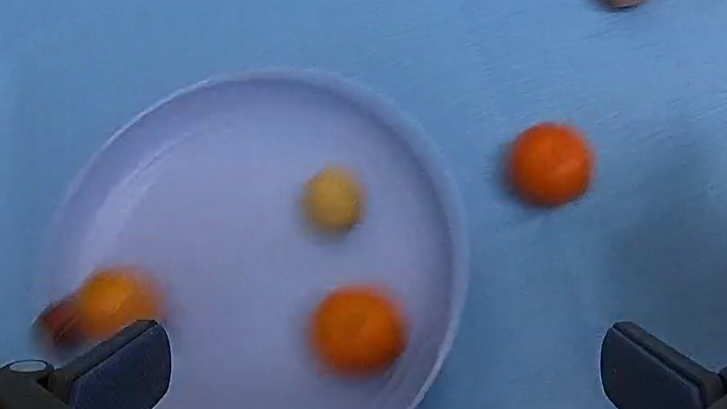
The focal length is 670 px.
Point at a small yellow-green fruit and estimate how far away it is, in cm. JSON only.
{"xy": [332, 199], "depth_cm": 28.5}
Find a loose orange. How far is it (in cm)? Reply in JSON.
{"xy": [547, 162], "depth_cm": 27.6}
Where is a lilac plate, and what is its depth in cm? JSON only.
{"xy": [196, 151], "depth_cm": 32.0}
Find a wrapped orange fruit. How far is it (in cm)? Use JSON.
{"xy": [110, 298], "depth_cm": 26.0}
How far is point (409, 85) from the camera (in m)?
0.330
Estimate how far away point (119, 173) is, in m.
0.315
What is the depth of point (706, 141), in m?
0.289
